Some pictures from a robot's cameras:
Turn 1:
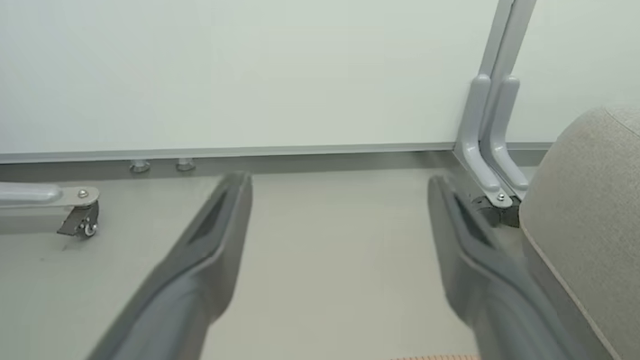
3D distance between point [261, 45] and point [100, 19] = 25.5 cm.
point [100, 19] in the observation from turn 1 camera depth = 67.8 cm.
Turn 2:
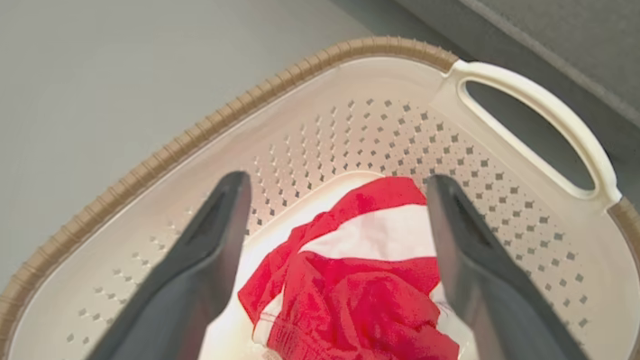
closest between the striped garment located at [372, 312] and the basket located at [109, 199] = The basket.
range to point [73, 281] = 21.7 cm.
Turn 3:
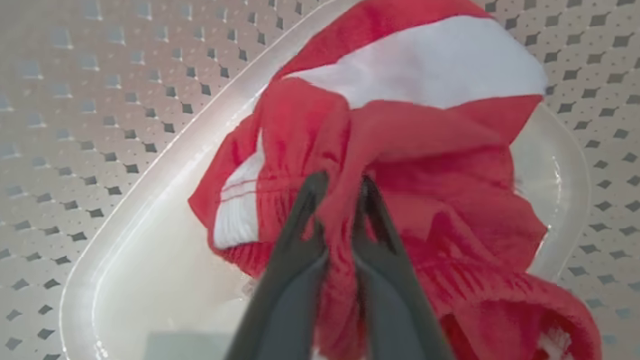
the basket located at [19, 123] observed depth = 12.6 cm.
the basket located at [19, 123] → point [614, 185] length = 25.0 cm.
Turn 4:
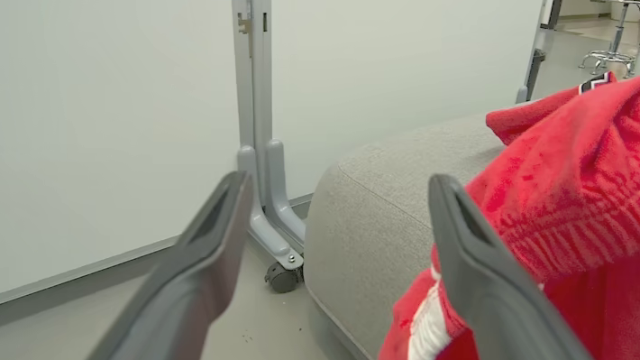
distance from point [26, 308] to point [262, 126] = 54.9 cm.
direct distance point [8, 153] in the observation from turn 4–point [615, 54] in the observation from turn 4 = 324.6 cm.
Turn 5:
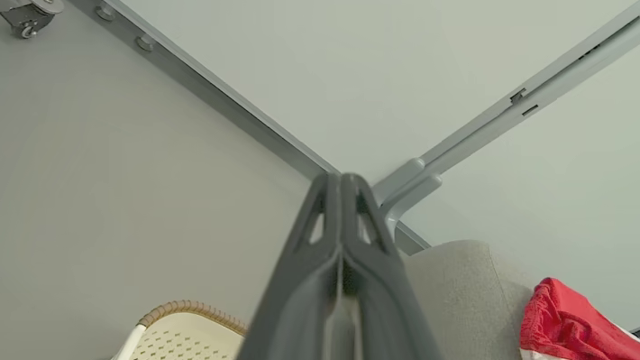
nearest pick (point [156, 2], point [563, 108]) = Point [156, 2].
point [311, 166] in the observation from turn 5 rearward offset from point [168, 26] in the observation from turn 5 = 24.9 cm.
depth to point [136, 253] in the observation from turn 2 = 24.9 cm.
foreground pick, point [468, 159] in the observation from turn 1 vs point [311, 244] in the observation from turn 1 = Point [311, 244] in the observation from turn 1.
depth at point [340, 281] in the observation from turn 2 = 29.2 cm.
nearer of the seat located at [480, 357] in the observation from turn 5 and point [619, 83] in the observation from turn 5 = The seat located at [480, 357] in the observation from turn 5.
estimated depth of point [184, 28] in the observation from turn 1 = 71.2 cm.
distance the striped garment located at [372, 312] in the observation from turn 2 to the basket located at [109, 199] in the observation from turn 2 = 16.9 cm.
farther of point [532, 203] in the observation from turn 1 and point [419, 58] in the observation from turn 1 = Point [419, 58] in the observation from turn 1.
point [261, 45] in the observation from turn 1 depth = 75.2 cm.
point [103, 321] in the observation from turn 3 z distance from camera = 20.5 cm.
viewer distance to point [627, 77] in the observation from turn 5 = 83.7 cm.
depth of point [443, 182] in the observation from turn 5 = 102.3 cm.
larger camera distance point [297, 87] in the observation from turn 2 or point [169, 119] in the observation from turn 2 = Point [169, 119] in the observation from turn 2.
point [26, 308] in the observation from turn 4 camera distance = 80.1 cm.
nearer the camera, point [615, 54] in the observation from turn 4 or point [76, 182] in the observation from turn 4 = Point [76, 182] in the observation from turn 4.
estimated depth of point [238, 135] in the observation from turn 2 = 24.7 cm.
